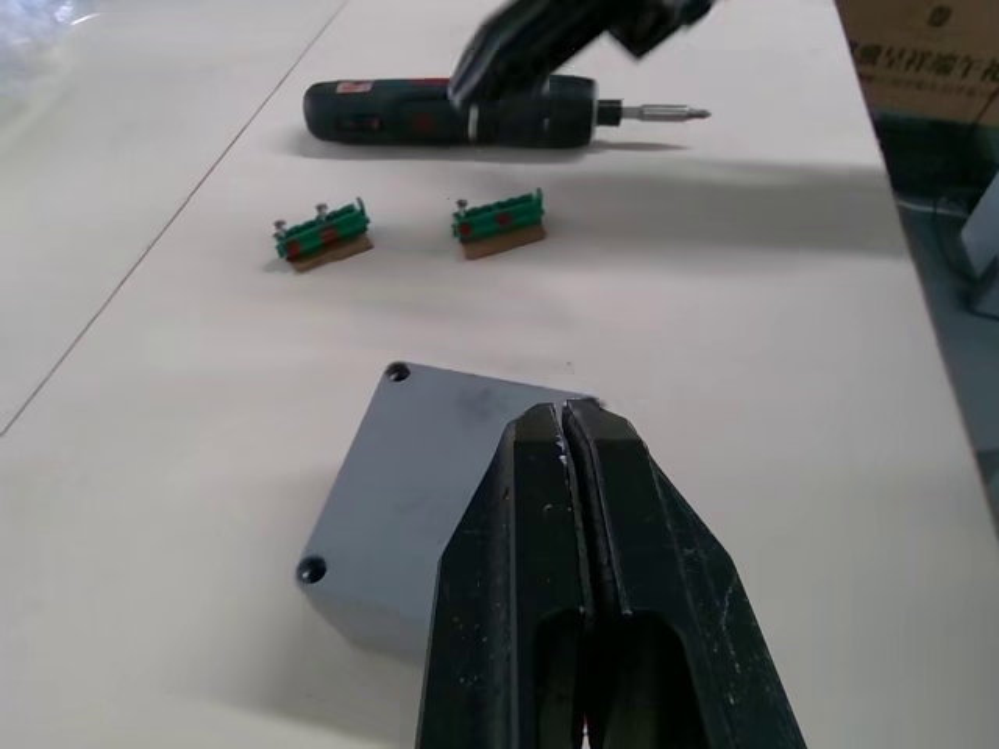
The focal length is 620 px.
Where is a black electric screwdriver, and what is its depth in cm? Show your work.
Location: (366, 113)
Opposite edges: (305, 111), (706, 111)
Apparent span = 706 - 305 = 401 px
True span ≈ 24.0 cm
Depth = focal length · true span / apparent span = 620 · 24.0 / 401 = 37.1 cm
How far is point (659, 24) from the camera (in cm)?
23.3
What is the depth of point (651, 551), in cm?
6.2
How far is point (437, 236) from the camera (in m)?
0.327
